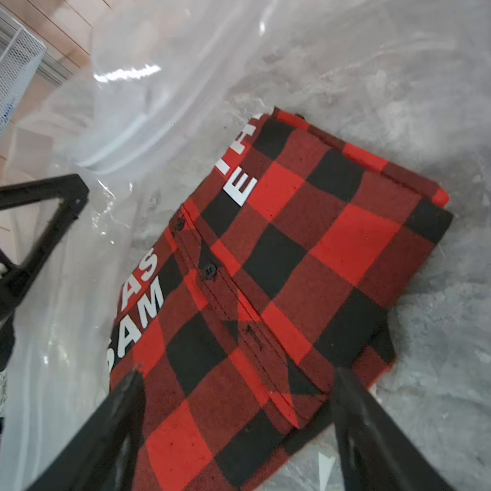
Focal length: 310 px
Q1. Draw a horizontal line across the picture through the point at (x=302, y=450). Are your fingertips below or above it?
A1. above

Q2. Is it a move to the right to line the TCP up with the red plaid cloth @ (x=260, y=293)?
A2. yes

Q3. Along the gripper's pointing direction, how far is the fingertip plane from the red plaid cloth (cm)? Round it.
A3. 11

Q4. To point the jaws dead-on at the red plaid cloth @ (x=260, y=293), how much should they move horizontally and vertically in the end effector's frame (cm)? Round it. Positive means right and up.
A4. 1, -6

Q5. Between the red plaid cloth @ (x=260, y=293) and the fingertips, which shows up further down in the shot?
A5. the fingertips

